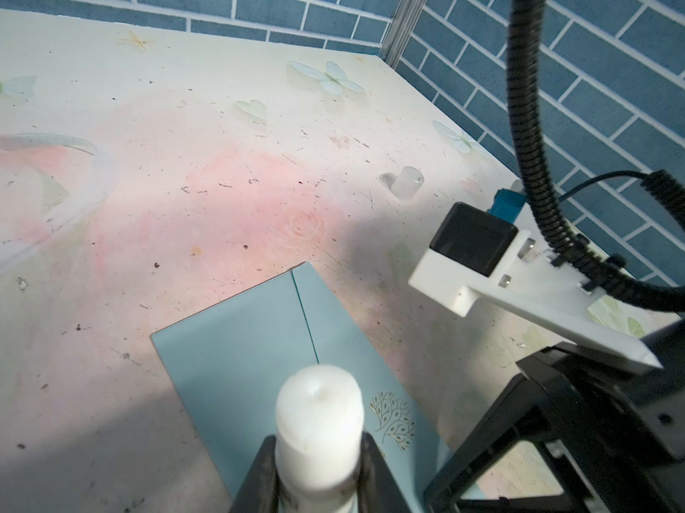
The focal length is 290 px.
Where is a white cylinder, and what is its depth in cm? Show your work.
Location: (319, 407)
Endpoints: (277, 438), (360, 439)
Apparent size = sqrt((360 - 277)**2 + (439 - 438)**2) = 83 px
Actual size ~ 2.0 cm
Depth = focal length * actual size / apparent size = 290 * 2.0 / 83 = 7.0 cm
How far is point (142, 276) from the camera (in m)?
0.170
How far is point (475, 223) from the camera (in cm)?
13.9
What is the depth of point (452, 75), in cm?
56.1
